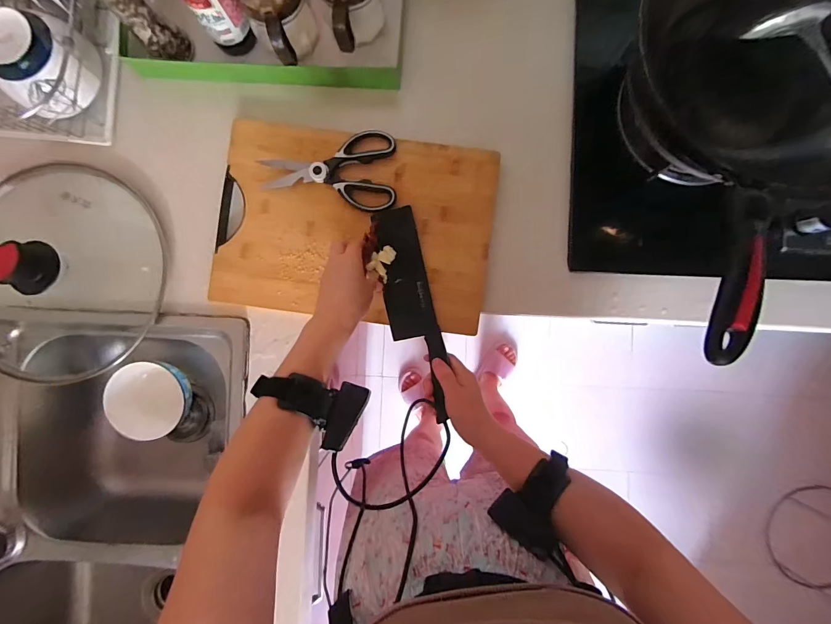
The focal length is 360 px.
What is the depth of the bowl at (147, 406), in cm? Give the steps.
Edges: (102, 400), (192, 400)
True size parallel to the image plane: about 15.9 cm
Apparent size = 192 - 102 = 90 px
Depth = focal length * true size / apparent size = 360 * 15.9 / 90 = 63.6 cm
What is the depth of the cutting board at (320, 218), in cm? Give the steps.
Edges: (214, 254), (486, 289)
True size parallel to the image plane: about 38.4 cm
Apparent size = sqrt((486 - 214)^2 + (289 - 254)^2) = 274 px
Depth = focal length * true size / apparent size = 360 * 38.4 / 274 = 50.5 cm
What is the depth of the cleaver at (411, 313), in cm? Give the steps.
Edges: (387, 209), (437, 422)
True size parallel to the image plane: about 29.7 cm
Apparent size = sqrt((437 - 387)^2 + (422 - 209)^2) = 219 px
Depth = focal length * true size / apparent size = 360 * 29.7 / 219 = 48.8 cm
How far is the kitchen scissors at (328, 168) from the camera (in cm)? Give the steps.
Edges: (266, 186), (396, 151)
True size parallel to the image plane: about 18.5 cm
Apparent size = sqrt((396 - 266)^2 + (186 - 151)^2) = 135 px
Depth = focal length * true size / apparent size = 360 * 18.5 / 135 = 49.3 cm
